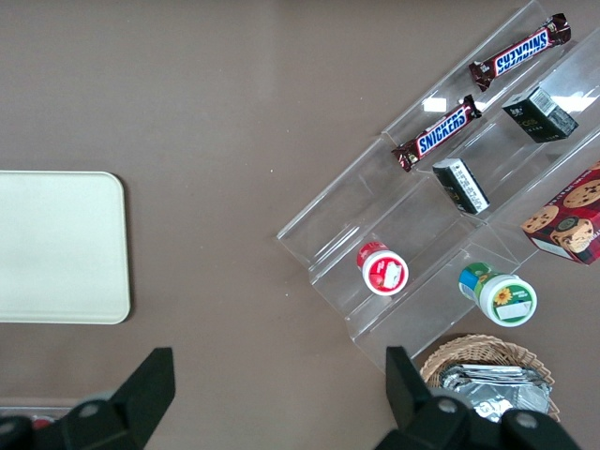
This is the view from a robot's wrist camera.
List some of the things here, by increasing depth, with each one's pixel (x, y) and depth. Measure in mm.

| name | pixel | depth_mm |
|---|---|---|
| green lidded white container | [507, 300] | 370 |
| red and white container | [385, 273] | 404 |
| chocolate bar | [454, 174] | 429 |
| chocolate bar | [409, 153] | 501 |
| clear plastic tiered shelf | [373, 198] | 589 |
| wicker basket | [471, 349] | 609 |

